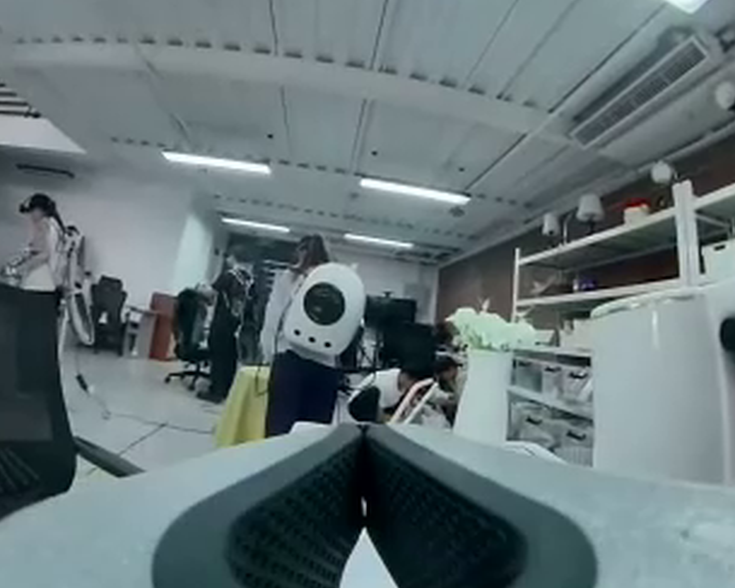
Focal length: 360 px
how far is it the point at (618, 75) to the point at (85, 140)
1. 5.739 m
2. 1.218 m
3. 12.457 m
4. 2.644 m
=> 1
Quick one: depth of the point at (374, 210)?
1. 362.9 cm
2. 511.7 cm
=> 2
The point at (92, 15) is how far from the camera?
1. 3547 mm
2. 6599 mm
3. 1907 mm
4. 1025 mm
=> 3
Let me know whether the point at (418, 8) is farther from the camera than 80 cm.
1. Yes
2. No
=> 1
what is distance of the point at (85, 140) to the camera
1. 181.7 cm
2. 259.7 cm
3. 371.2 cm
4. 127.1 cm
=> 3
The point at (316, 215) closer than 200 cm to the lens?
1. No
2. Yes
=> 1
